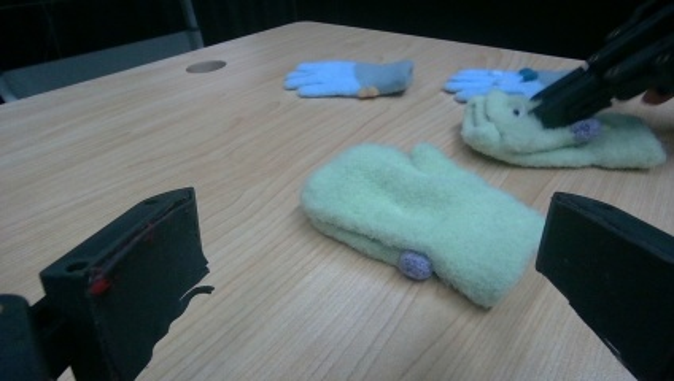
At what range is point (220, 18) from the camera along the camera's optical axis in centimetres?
153.2

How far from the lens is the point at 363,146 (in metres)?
0.20

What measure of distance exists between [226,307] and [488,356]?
0.11 metres

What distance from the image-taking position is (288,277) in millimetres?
163

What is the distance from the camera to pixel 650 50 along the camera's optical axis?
198 millimetres

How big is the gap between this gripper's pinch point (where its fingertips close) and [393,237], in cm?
4.8

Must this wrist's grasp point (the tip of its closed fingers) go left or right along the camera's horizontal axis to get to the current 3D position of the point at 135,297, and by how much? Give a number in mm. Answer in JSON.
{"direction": "left", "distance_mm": 46}

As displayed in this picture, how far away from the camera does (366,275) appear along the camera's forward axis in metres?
0.16

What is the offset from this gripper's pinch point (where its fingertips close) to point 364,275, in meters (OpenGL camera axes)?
(0.003, -0.032, -0.048)

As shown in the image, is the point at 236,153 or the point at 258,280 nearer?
the point at 258,280

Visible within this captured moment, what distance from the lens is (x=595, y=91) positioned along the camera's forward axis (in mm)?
205

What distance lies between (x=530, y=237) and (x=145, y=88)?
1.317 ft

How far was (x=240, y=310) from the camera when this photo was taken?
149mm

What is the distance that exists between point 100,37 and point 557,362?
75.53 inches

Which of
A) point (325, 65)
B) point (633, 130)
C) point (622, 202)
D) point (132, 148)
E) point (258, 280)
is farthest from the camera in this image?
point (325, 65)

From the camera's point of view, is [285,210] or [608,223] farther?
[285,210]

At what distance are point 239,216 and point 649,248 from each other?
177 millimetres

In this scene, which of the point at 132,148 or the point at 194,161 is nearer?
the point at 194,161

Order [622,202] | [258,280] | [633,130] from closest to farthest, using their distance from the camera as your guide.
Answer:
[258,280]
[622,202]
[633,130]

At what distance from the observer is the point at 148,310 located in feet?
0.21

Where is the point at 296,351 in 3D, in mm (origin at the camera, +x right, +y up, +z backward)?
(-16, -63, -134)

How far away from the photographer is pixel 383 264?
16.6 cm

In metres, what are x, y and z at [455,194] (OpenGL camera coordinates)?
(0.059, -0.002, -0.173)

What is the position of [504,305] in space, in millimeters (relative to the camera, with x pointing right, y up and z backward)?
(71, -49, -145)

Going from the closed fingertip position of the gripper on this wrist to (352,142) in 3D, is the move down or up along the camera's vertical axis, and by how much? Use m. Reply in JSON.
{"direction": "up", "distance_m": 0.044}

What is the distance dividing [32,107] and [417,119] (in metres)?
0.39
